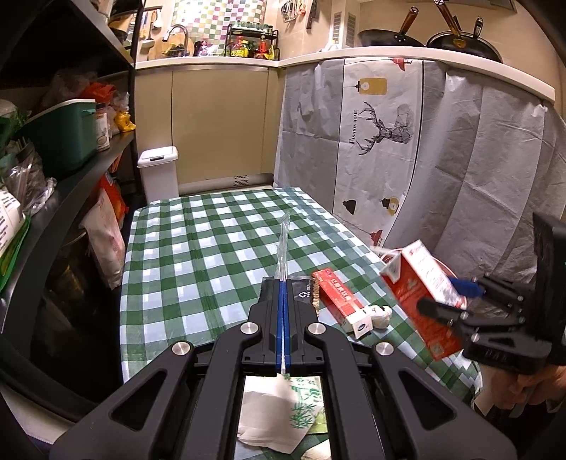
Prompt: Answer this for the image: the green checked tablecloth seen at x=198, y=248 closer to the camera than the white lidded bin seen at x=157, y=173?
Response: Yes

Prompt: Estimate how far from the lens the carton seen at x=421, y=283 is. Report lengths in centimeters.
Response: 16.6 centimeters

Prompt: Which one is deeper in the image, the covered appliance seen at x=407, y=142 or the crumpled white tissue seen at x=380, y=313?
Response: The covered appliance

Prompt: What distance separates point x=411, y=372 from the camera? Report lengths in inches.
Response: 2.0 inches

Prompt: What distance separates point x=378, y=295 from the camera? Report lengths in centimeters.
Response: 33.0 centimeters

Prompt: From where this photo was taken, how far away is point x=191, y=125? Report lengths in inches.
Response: 39.6 inches

